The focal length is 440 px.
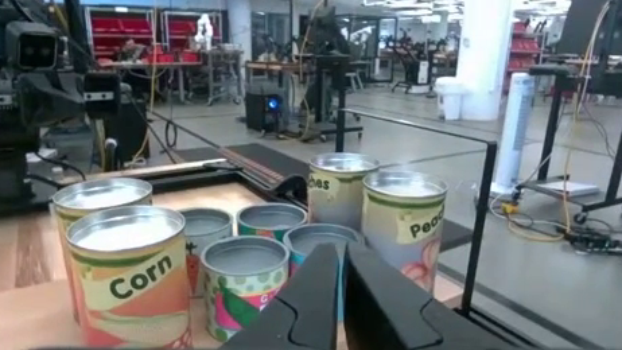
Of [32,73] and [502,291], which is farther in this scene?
[502,291]

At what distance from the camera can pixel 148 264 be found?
24.2 cm

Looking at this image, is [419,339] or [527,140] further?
[527,140]

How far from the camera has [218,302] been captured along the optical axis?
304mm

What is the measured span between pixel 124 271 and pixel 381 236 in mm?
194

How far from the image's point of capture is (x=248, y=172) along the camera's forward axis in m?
0.817

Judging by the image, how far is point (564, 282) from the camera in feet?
7.373

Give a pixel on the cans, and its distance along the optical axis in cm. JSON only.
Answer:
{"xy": [131, 280], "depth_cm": 24.0}

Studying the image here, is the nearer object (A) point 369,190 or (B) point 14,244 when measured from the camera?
(A) point 369,190

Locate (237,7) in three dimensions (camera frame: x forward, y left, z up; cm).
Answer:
(487.5, 81.7, 185.2)

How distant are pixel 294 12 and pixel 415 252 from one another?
495.4 cm

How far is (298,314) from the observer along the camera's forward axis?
6.7 centimetres

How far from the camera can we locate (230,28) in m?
4.962

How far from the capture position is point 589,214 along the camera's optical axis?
3.021 metres

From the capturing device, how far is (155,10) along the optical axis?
4587 mm

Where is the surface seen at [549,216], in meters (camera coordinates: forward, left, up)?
(3.094, -1.670, -0.289)

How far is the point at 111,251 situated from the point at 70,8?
4.641 ft

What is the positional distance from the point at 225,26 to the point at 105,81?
469.4 cm
